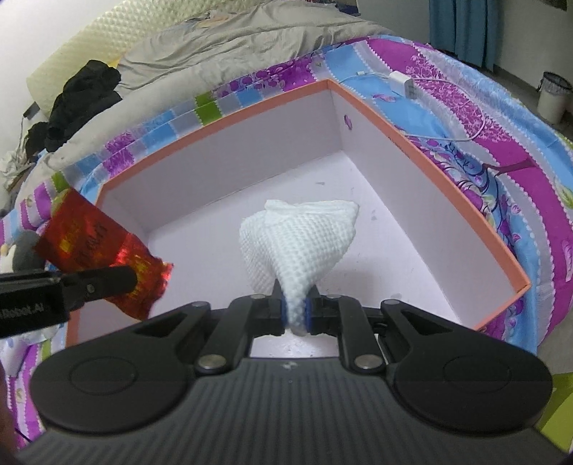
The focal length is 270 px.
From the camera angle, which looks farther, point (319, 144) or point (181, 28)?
point (181, 28)

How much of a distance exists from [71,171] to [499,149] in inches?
35.81

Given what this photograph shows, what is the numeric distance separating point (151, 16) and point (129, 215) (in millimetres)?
1675

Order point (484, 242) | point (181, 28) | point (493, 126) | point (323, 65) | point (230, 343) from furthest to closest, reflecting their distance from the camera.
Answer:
point (181, 28) → point (323, 65) → point (493, 126) → point (484, 242) → point (230, 343)

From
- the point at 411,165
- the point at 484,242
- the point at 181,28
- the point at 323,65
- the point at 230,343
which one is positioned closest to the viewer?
the point at 230,343

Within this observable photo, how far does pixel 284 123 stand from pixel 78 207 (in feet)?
0.827

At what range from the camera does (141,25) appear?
1133mm

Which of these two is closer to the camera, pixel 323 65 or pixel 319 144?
pixel 319 144

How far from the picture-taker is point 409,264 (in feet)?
0.799

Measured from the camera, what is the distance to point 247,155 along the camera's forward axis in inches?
13.16

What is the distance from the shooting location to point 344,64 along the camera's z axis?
494 mm

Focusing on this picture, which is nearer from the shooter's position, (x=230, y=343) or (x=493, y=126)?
(x=230, y=343)

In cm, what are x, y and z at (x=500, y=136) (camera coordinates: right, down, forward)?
(31.8, -14.1, 28.2)

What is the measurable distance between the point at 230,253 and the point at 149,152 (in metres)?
0.364

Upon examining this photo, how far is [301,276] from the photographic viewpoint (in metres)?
0.126

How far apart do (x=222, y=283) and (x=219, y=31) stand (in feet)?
2.978

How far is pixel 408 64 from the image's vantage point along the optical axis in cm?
42.7

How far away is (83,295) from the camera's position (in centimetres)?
10.0

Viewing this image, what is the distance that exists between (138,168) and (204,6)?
5.423 feet

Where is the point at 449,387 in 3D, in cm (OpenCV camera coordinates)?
(3.7, 3.6, 4.6)

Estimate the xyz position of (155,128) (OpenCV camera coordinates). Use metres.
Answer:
(-0.288, -0.224, 0.503)

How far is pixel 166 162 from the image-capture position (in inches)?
12.10

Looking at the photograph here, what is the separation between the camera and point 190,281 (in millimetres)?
310
